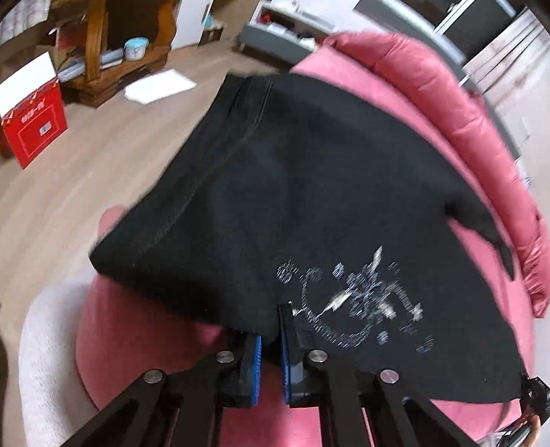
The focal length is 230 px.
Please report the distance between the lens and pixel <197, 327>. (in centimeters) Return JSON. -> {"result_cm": 9.9}
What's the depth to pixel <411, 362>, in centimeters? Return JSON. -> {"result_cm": 12.8}
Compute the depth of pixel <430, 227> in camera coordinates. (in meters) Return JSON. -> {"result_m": 0.211}
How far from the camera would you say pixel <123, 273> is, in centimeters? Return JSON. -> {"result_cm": 9.4}
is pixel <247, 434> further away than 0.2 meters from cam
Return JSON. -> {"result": false}
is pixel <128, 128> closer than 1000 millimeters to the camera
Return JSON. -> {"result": true}
